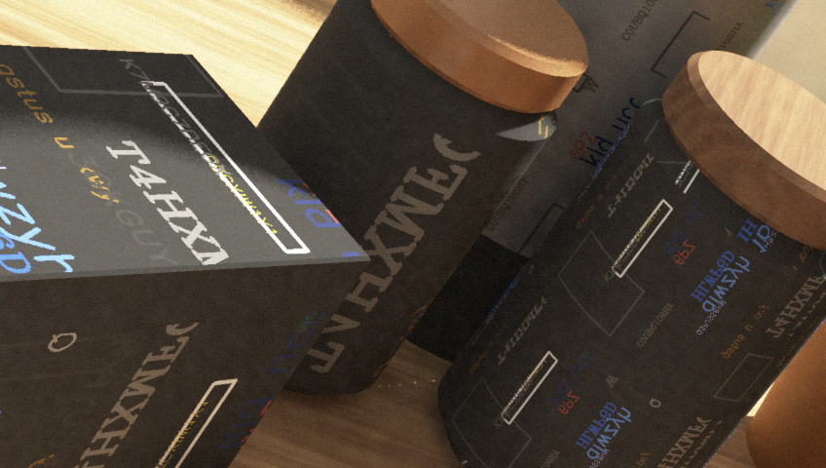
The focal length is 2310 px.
- measured distance the spot at (160, 22) to the jar located at (415, 149): 193 millimetres
- front-most of the spot at (621, 246), the spot at (726, 457): The spot at (621, 246)
- the jar located at (415, 149) vs the spot at (160, 22) farther: The spot at (160, 22)
- the spot at (200, 448) depth estimate: 529 millimetres
- depth of the spot at (313, 140): 558 millimetres
